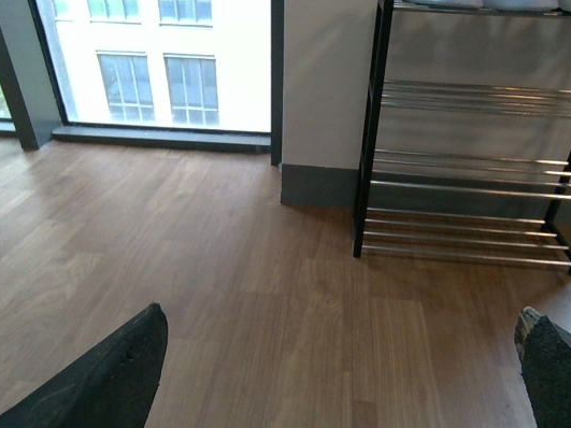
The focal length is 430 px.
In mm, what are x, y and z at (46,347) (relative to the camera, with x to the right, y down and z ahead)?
(-419, 236, 754)

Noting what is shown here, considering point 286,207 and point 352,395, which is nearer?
point 352,395

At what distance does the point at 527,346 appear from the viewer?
90mm

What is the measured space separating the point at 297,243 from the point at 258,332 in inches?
11.69

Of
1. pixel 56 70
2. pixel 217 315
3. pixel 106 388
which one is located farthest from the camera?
pixel 56 70

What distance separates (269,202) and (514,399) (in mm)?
752

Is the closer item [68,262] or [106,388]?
[106,388]

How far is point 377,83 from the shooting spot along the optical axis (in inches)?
31.90

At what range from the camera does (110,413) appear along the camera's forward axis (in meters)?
0.074

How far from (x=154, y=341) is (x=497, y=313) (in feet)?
2.847

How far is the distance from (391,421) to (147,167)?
42.46 inches

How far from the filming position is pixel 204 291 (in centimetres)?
87.6

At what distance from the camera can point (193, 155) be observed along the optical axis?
4.866 ft

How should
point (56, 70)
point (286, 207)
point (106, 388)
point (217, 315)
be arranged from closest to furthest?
point (106, 388), point (217, 315), point (286, 207), point (56, 70)

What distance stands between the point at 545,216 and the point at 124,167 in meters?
1.249

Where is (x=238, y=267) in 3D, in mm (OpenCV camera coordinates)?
(-103, 117, 946)

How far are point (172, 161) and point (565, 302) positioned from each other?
1.162 m

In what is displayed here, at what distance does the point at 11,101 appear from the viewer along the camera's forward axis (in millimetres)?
1445

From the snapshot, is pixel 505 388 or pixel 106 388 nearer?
pixel 106 388

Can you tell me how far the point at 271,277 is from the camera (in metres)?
0.913

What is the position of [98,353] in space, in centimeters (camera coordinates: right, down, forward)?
(-3.4, 2.6, 7.9)

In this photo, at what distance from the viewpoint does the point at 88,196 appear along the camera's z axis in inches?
48.35

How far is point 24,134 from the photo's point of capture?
4.924 ft
